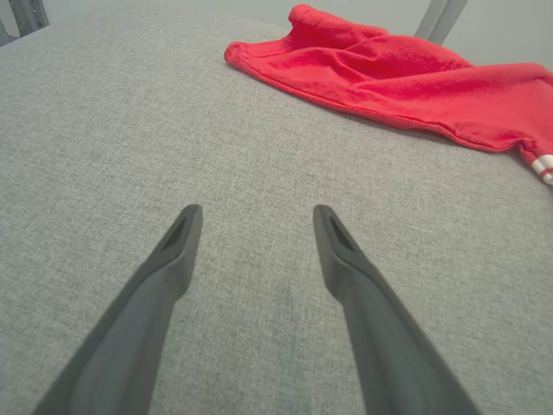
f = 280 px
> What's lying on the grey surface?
A piece of red fabric is lying on the grey surface.
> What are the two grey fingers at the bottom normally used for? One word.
Grasping
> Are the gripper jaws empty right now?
Yes, nothing between them.
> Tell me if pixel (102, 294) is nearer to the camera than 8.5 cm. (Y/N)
N
